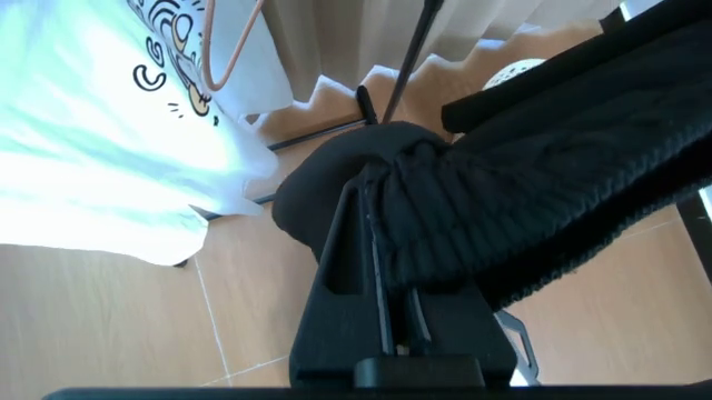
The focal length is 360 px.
Input: From the camera, how far is point 612,340 (centimeters)?
Output: The depth is 118.1 cm.
Input: What's the distance between point 81,77 and point 532,311 (centimeters)?
Output: I'd say 129.0 cm.
Input: which of point 126,360 and point 23,78 does the camera see from farther away
Output: The more distant is point 126,360.
Input: What depth would a depth sensor at the camera report for point 81,77 (centimeters)?
Output: It's 30.4 cm away.
Input: Let me know the depth of point 21,35. [centimeters]
Output: 24.5 cm, roughly.
Input: Distance from point 23,78 to point 614,308 (centimeters)?
Output: About 151.8 cm, straight-line.
